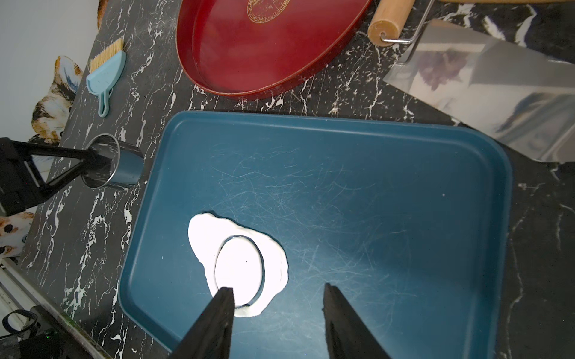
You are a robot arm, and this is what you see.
Q1. How far apart are the fingertips and the blue tray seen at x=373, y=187?
(A) 20.7 centimetres
(B) 5.4 centimetres
(C) 13.2 centimetres
(D) 8.4 centimetres
A1. (C) 13.2 centimetres

Q2. Side of the round dumpling wrapper with respect to the end effector: left or right?
(A) right
(B) left
A2. (B) left

Q3. how much up/down does the arm need to go, in the gripper frame, to face the metal scraper straight on
(A) up by 7.9 centimetres
(B) down by 7.9 centimetres
A3. (A) up by 7.9 centimetres

Q4. How much more must the gripper move forward for its fingers to be level with the round dumpling wrapper?
(A) 18.4 centimetres
(B) 9.2 centimetres
A4. (B) 9.2 centimetres

Q5. How far should I advance the hand so its fingertips are level with the metal scraper?
(A) 2.9 centimetres
(B) 25.7 centimetres
(C) 12.4 centimetres
(D) 6.0 centimetres
A5. (C) 12.4 centimetres

